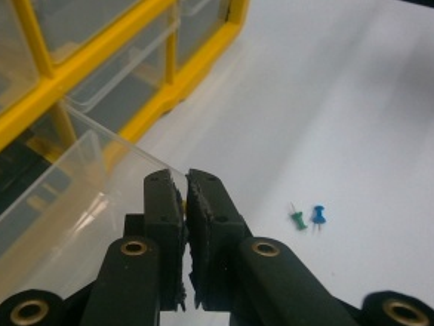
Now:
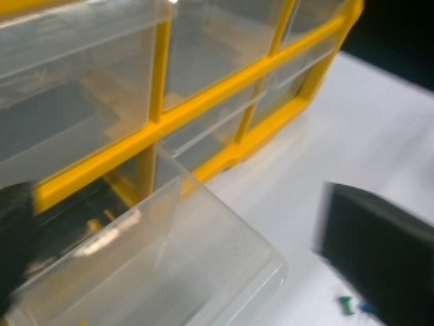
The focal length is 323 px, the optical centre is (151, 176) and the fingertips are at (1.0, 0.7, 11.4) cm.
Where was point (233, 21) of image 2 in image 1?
out of view
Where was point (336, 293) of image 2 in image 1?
[288, 212]
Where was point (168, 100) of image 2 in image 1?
[57, 50]
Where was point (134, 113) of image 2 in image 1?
[25, 73]
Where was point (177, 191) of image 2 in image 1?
[96, 147]
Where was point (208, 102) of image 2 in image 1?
[109, 45]
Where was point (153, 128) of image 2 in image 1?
[48, 84]
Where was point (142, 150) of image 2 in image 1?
[46, 111]
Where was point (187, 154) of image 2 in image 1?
[107, 105]
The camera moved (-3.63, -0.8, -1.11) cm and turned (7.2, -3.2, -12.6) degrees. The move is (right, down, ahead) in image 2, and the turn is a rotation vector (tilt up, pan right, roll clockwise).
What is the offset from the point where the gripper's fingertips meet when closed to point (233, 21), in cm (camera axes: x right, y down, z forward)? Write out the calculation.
Same point in image 1: out of view, so can't triangulate
Depth: about 19.3 cm
Right of the camera = (x - centre x) * depth / focal length = (233 - 151) * 19.3 / 323 = 4.9 cm
Down from the camera = (y - centre y) * depth / focal length = (21 - 176) * 19.3 / 323 = -9.3 cm
Offset = (right, down, depth) - fingertips = (4.9, -9.3, 19.3) - (1.0, 0.7, 11.4) = (3.9, -10.0, 7.9) cm
Between the fingers? no
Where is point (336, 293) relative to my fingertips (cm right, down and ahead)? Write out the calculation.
Same point in image 1: (288, 212)
Lens distortion: small
With the camera's turn undone = (288, 212) rotated by (-7.2, 3.2, 12.6) degrees = (298, 288)
Shift in x = 298 - 336 = -38 px
Pixels from centre = 298 - 151 = 147 px
Depth = (focal length * move right - pixels from centre * move ahead) / shift = (323 * (-3.63) - 147 * (-1.11)) / (-38) = (-1172.49 - (-163.17)) / (-38) = -1009.32 / (-38) = 26.6 cm
Right of the camera: about 15.4 cm
Down from the camera: about 9.8 cm
Offset = (right, down, depth) - fingertips = (15.4, 9.8, 26.6) - (1.0, 0.7, 11.4) = (14.4, 9.1, 15.2) cm
Between the fingers? no
